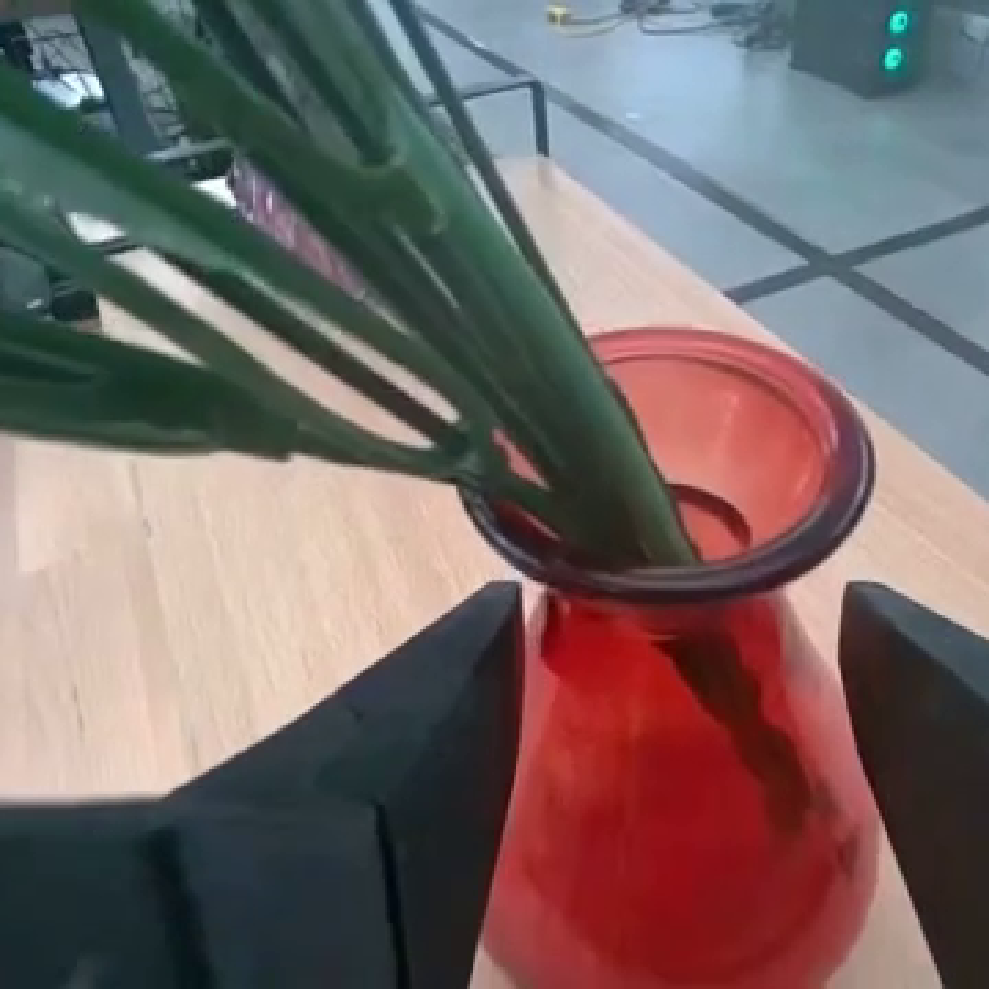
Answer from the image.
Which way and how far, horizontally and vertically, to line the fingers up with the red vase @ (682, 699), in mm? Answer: 1 mm left / 5 mm down
